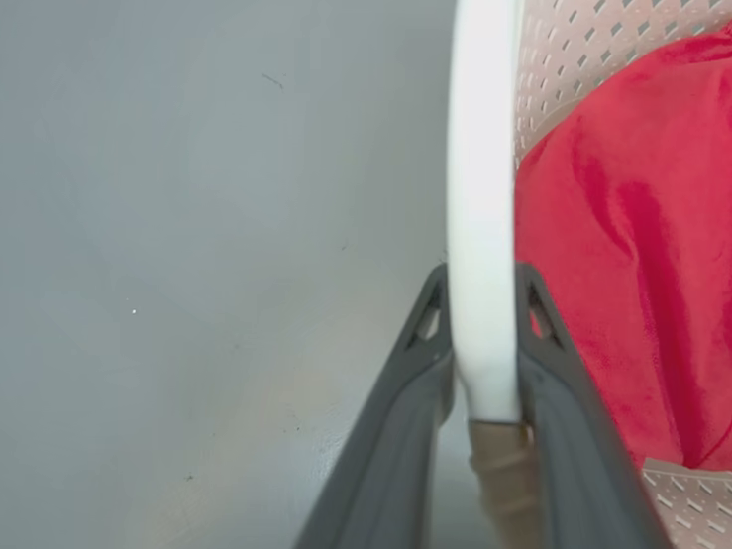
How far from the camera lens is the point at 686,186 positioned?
13.8 cm

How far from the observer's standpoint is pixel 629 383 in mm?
149

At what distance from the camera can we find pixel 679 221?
0.14 m

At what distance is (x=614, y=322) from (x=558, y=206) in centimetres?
4.4

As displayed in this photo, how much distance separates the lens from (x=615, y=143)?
146 millimetres

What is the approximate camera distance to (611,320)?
149 millimetres

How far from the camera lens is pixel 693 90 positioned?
138 mm

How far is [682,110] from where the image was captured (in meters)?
0.14

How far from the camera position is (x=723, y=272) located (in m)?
0.14

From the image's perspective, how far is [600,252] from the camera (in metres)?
0.15

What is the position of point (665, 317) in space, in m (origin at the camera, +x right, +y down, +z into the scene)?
(0.097, 0.014, 0.142)

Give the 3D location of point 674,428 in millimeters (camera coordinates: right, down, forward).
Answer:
(101, 52, 145)

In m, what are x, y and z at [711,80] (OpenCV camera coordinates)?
(0.112, -0.064, 0.136)
